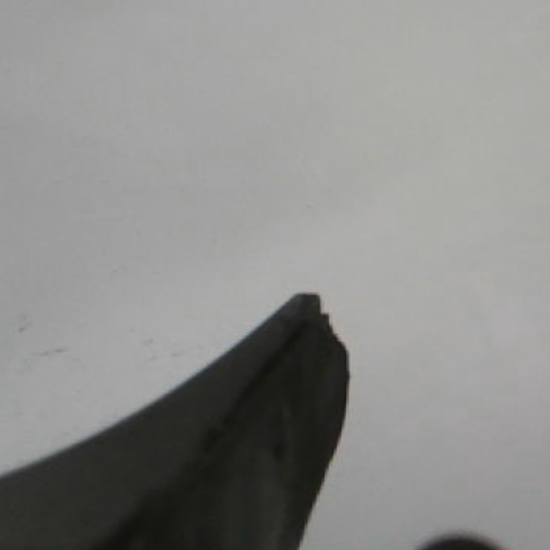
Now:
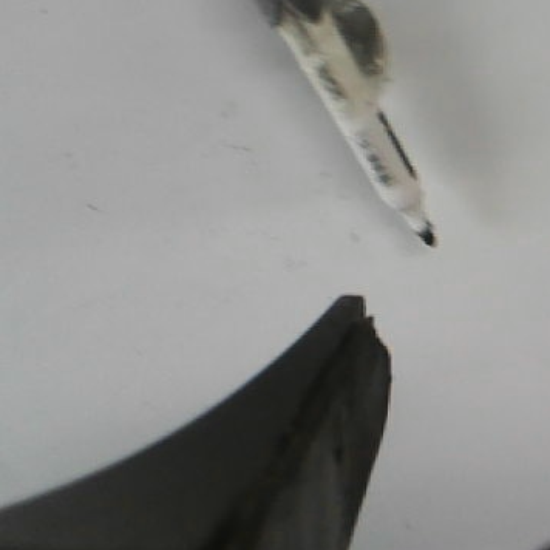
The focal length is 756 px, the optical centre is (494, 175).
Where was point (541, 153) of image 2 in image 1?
[357, 243]
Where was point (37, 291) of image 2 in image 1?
out of view
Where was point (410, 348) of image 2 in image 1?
hidden
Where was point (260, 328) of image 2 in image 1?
hidden
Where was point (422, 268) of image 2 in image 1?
hidden
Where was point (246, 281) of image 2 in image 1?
hidden
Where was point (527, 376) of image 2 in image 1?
[430, 435]
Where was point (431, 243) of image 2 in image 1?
hidden
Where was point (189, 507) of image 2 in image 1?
on the gripper
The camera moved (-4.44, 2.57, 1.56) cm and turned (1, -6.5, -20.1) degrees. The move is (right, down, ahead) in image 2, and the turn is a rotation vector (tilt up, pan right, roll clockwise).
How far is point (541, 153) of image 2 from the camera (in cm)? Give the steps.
Match in image 1: (357, 243)
Lens distortion: small
Corrected for the turn = (357, 243) rotated by (-1, 6.5, 20.1) degrees = (425, 219)
Shift in x = 425 - 541 = -116 px
Pixels from centre = 425 - 494 = -69 px
Depth = (focal length * move right - pixels from centre * move ahead) / shift = (756 * (-4.44) - (-69) * 1.56) / (-116) = (-3356.64 - (-107.64)) / (-116) = -3249 / (-116) = 28.0 cm
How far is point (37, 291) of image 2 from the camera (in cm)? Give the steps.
Match in image 1: out of view, so can't triangulate
Depth ≈ 29.0 cm
